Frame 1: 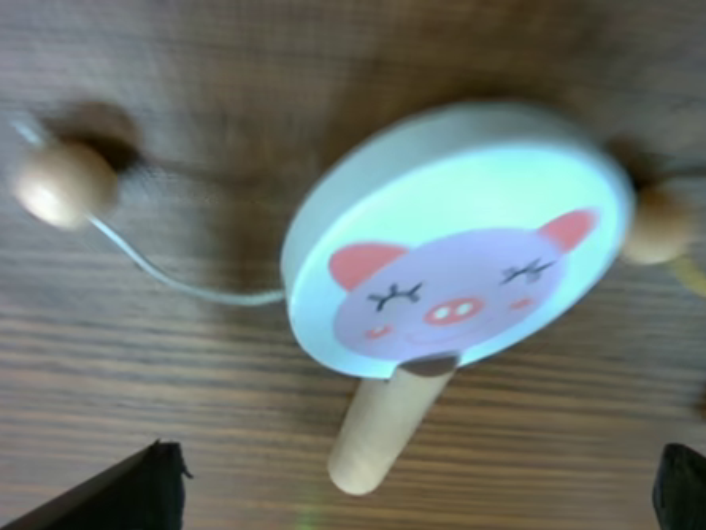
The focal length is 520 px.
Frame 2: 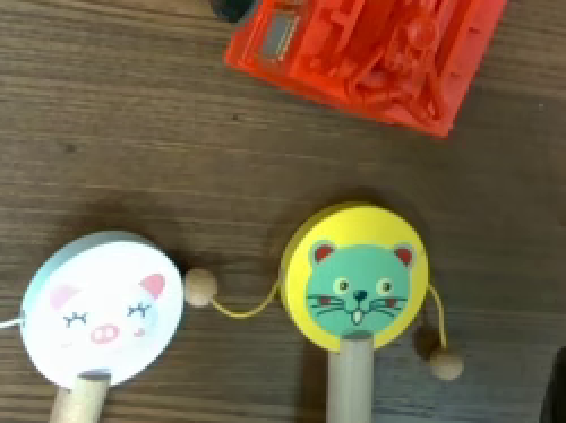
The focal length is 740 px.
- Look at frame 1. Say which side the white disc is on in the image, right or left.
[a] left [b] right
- [b] right
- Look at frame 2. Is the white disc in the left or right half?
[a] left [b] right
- [a] left
